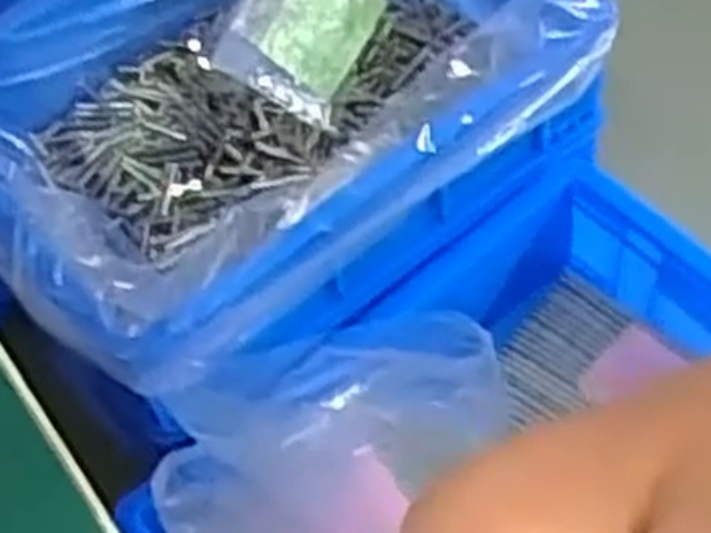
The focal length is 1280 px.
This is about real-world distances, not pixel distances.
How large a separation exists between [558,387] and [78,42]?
0.416 m

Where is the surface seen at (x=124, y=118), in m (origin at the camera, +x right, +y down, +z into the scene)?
(-0.166, -0.107, 0.926)

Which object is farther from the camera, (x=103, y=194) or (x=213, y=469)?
(x=103, y=194)

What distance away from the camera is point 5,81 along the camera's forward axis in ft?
2.910

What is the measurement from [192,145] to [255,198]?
0.063m

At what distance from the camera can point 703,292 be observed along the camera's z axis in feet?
2.819

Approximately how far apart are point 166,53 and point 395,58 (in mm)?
169

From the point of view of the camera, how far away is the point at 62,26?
896mm

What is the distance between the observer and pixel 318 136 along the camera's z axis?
0.896 metres

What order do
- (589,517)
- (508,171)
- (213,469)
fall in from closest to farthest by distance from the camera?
(589,517)
(213,469)
(508,171)

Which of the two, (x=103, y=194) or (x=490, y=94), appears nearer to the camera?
(x=490, y=94)

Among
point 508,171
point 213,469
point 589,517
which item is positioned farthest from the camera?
point 508,171

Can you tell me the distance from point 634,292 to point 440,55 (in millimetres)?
214

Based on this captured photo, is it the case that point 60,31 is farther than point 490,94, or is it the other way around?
point 60,31

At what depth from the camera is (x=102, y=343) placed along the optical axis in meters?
0.733

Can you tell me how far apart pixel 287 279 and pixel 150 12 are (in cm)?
28.1

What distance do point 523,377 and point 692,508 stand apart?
75.4cm

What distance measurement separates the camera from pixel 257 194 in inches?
34.78

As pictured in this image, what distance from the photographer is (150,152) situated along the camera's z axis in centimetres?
90.6

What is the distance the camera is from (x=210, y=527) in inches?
25.86

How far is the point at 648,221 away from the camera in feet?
2.831

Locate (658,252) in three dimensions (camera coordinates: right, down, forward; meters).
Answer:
(0.204, -0.010, 0.865)

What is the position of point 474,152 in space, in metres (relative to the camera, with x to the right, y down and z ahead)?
(0.074, -0.071, 0.795)
